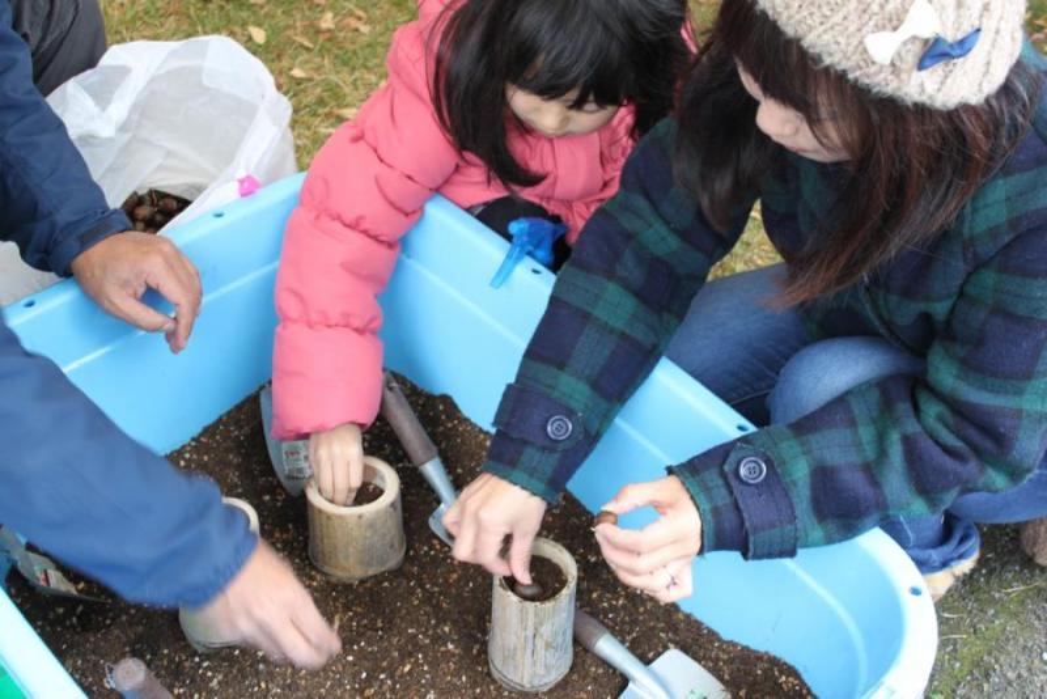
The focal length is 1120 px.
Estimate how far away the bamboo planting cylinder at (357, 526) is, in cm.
114.5
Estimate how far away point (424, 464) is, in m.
1.242
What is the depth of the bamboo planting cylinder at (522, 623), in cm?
105.2
